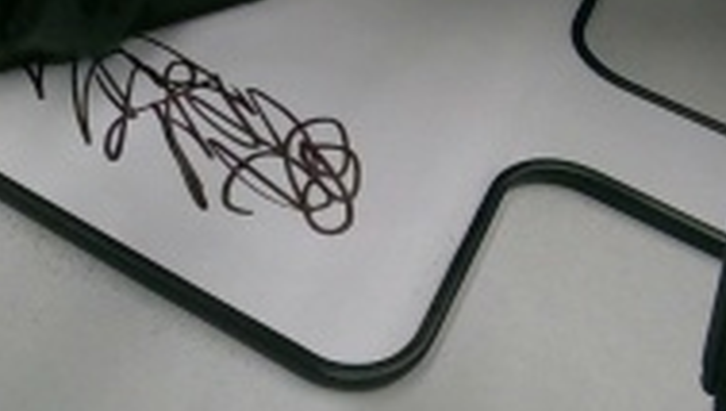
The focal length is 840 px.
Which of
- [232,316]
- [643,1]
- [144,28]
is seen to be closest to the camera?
[232,316]

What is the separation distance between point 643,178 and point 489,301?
0.058 meters

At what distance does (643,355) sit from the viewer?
0.603ft

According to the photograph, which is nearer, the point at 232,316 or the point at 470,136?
the point at 232,316

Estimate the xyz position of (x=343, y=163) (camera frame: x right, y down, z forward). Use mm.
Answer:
(-5, -10, 193)

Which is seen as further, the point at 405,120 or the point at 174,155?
the point at 405,120

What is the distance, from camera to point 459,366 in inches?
6.71

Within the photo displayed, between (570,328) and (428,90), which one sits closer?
(570,328)

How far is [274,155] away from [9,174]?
59mm

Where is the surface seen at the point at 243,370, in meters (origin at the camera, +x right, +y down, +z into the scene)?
(-0.023, 0.031, 0.158)

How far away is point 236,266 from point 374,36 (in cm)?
8.5

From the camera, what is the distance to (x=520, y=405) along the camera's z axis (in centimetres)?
16.9

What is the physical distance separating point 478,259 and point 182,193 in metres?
0.066

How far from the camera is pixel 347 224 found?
0.182 m

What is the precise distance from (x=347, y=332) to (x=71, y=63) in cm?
9.3

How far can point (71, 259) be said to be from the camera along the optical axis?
16.3 cm

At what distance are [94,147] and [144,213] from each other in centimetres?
2.1

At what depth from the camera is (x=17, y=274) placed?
0.158 metres

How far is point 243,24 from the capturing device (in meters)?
0.215

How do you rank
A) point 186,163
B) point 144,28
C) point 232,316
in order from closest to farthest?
point 232,316 → point 186,163 → point 144,28

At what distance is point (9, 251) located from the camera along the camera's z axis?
161mm

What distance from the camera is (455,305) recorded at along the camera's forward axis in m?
0.179

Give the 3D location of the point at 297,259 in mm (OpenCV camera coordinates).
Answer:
(-14, 11, 173)
